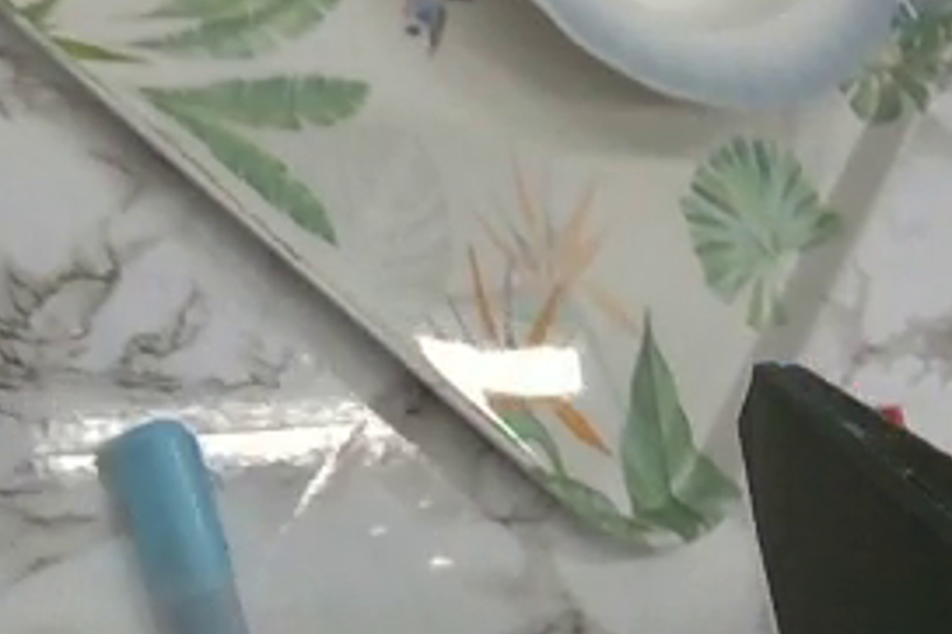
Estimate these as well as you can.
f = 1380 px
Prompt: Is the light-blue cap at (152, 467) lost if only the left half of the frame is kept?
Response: No

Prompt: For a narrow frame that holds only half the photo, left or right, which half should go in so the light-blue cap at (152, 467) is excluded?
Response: Right

